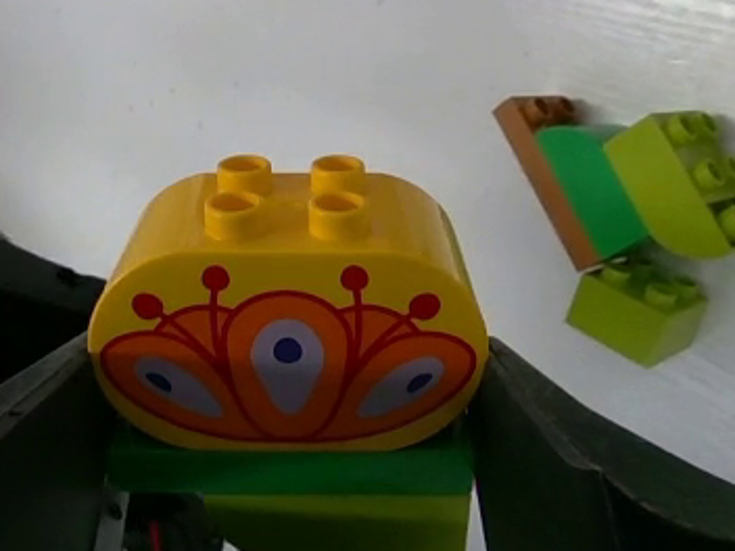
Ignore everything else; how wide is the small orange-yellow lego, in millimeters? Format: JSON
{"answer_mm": 56}
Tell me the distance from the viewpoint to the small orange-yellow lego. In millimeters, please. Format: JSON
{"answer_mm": 121}
